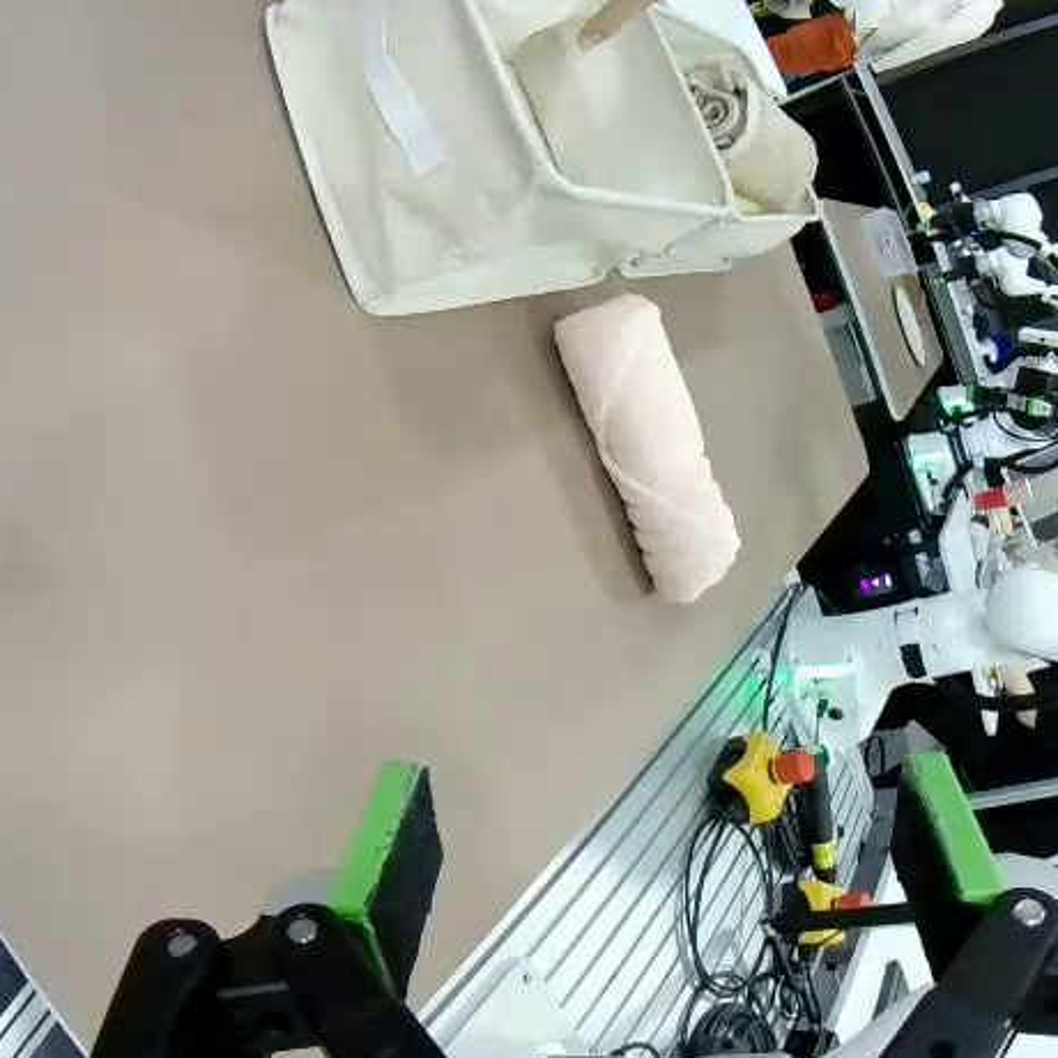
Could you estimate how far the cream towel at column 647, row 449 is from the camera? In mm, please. About 557mm from the camera.
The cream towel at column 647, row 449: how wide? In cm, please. Roughly 7.0cm.
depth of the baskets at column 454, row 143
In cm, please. Roughly 36.7cm from the viewpoint.
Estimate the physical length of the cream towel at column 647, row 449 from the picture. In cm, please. Looks like 20.9cm.
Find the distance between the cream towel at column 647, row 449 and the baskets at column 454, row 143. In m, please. roughly 0.249m
